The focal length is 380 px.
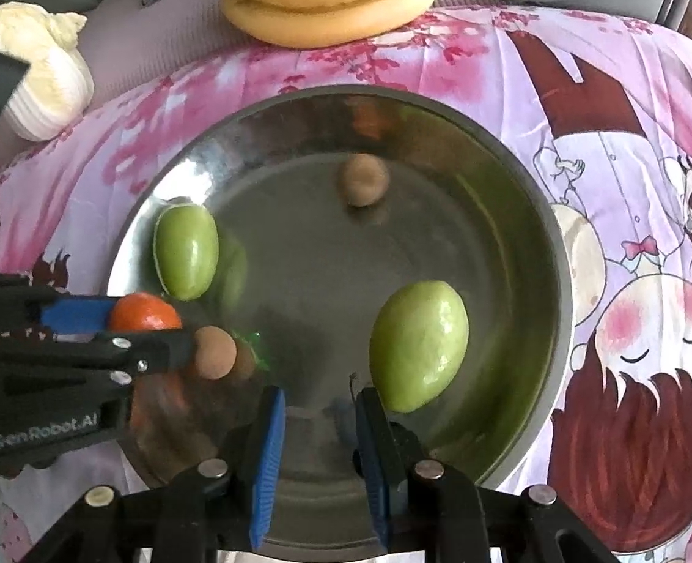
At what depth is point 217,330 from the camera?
17.3 centimetres

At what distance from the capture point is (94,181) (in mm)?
258

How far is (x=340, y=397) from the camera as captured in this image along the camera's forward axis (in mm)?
172

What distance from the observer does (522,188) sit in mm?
156

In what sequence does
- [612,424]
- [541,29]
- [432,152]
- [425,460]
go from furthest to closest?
1. [541,29]
2. [432,152]
3. [612,424]
4. [425,460]

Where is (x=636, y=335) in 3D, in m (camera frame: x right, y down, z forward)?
(0.150, 0.025, 0.148)

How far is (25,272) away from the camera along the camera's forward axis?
0.826 feet

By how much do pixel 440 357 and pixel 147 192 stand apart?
18.9 cm

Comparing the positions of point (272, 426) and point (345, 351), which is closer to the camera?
point (272, 426)

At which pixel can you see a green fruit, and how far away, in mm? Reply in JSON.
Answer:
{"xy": [419, 346], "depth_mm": 139}

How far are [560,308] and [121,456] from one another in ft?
0.80

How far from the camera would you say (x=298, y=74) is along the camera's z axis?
24.6 cm

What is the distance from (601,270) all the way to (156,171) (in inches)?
11.48

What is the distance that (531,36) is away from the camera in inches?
8.88

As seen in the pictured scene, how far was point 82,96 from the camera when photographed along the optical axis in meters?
0.32

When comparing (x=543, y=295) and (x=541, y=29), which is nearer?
(x=543, y=295)

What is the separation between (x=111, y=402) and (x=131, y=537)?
0.140 feet

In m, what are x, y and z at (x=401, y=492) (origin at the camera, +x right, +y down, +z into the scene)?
(0.013, 0.045, 0.072)
